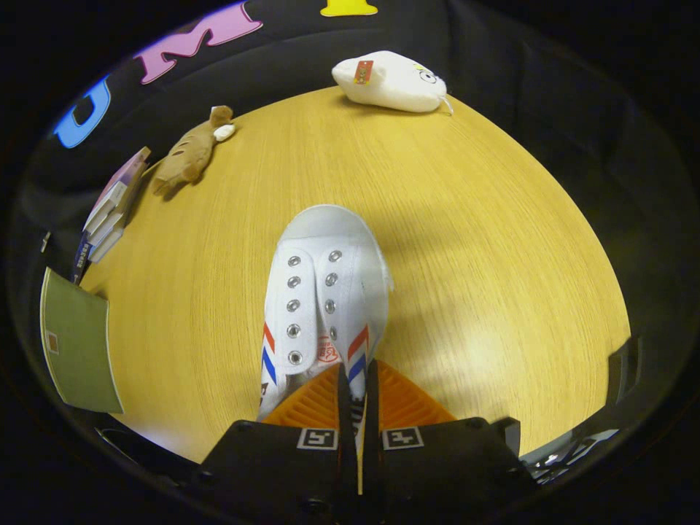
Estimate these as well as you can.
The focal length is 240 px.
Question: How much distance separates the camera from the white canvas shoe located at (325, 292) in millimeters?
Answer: Somewhere near 147 millimetres.

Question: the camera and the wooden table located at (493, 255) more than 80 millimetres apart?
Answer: yes

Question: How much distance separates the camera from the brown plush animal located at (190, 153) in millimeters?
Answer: Roughly 314 millimetres.

